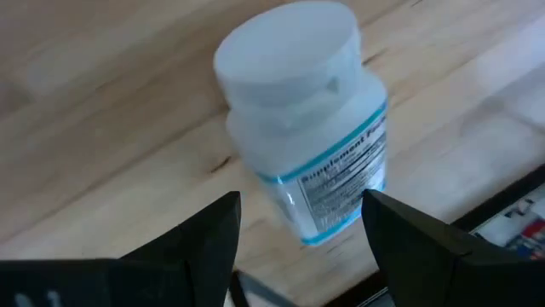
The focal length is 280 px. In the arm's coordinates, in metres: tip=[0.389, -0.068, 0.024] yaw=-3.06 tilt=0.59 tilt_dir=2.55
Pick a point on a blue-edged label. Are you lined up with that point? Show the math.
Blue-edged label: at (342, 177)
Going straight down, the gripper lands at: (301, 202)
Offset right in the image ≈ 0.009 m
Offset up in the image ≈ 0.018 m
Image right, in the arm's axes = (cos(yaw), sin(yaw)) = (cos(-3.06), sin(-3.06)) = (-0.997, -0.082)
Image up, in the arm's axes = (-sin(yaw), cos(yaw)) = (0.082, -0.997)
Move = offset right × image right + offset up × image up = 0.009 × (-0.997, -0.082) + 0.018 × (0.082, -0.997) = (-0.007, -0.019) m
New position = tip + move = (0.389, -0.068) + (-0.007, -0.019) = (0.382, -0.087) m
Length of the move = √((-0.007)² + (-0.019)²) = 0.02025 m
Lined up (within 0.02 m)? 0.02025 ≥ 0.02, so no
